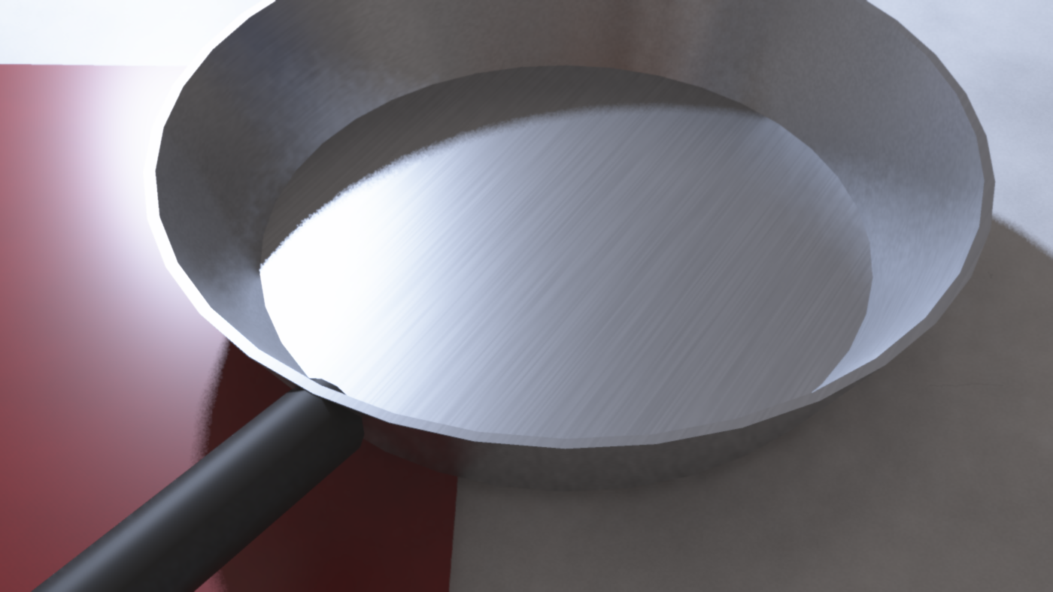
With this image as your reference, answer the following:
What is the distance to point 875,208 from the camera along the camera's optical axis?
1.493 ft

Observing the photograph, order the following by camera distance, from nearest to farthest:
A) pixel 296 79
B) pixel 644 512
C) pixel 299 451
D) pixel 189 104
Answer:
pixel 299 451 → pixel 644 512 → pixel 189 104 → pixel 296 79

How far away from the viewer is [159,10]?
1.837 feet

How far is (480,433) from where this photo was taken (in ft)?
1.121

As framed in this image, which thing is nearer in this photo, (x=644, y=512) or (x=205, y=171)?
(x=644, y=512)

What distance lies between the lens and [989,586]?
1.206 feet

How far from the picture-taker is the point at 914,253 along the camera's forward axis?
422 mm

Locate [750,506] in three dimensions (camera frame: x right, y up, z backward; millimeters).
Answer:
(58, -55, -386)

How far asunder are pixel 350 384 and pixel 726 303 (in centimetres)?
11.2

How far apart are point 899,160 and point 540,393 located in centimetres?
13.8

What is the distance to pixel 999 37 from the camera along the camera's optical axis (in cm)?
54.5

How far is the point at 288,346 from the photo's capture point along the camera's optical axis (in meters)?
0.420

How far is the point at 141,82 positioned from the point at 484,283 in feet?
0.542

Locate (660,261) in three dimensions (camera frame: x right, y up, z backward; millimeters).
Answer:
(41, 11, -446)

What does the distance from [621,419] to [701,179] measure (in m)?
0.108

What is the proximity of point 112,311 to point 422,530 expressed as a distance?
126mm

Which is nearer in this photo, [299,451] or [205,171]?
[299,451]

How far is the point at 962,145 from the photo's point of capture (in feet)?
1.402

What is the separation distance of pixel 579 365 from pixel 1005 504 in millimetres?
119

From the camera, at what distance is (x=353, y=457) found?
39.5cm

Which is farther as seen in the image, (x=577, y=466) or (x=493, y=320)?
(x=493, y=320)

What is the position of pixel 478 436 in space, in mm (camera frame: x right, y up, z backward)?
(-11, -33, -341)

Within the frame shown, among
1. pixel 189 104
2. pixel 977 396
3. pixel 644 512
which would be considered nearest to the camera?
pixel 644 512
